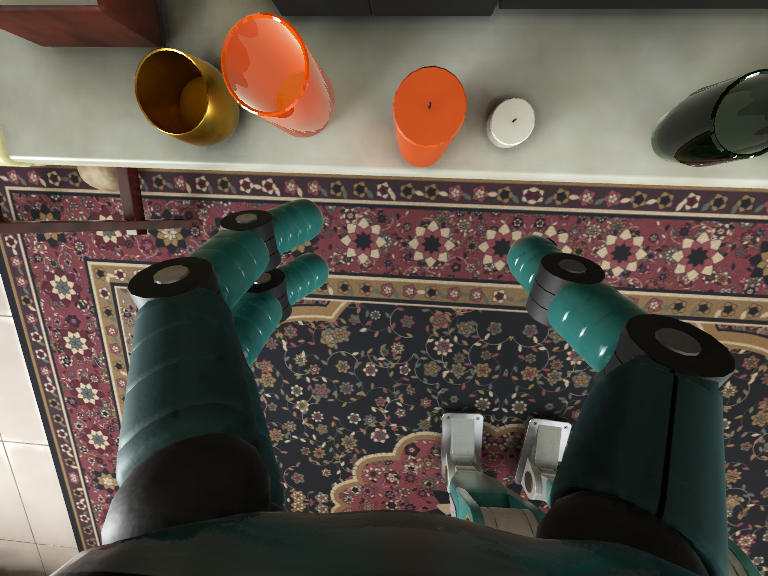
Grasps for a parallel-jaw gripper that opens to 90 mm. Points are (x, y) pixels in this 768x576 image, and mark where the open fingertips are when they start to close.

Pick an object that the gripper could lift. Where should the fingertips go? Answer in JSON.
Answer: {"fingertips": [[252, 128], [315, 34]]}

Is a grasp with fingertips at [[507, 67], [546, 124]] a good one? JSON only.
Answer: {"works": false, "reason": "slips"}

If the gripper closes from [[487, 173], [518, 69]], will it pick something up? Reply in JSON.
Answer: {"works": true}

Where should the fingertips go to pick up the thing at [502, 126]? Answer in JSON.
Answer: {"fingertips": [[489, 96], [526, 153]]}

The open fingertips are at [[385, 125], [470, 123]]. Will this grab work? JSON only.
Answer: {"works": true}

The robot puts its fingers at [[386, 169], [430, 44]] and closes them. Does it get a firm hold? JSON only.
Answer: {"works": true}

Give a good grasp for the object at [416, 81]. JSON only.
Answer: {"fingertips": [[378, 108], [476, 127]]}

